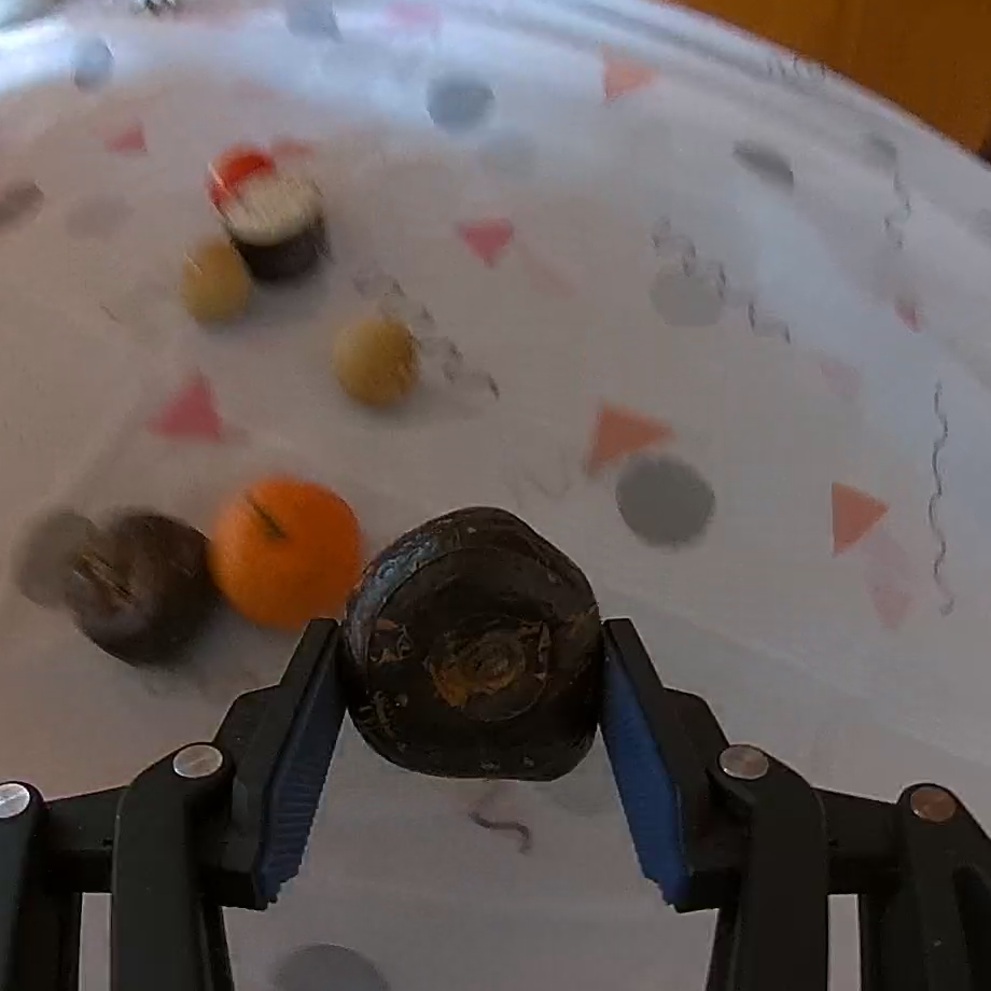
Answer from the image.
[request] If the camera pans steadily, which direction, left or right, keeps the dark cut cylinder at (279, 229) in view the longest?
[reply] left
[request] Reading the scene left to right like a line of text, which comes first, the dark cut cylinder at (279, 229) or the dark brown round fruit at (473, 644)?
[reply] the dark cut cylinder
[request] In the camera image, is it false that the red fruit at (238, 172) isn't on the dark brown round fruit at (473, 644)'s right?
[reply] no
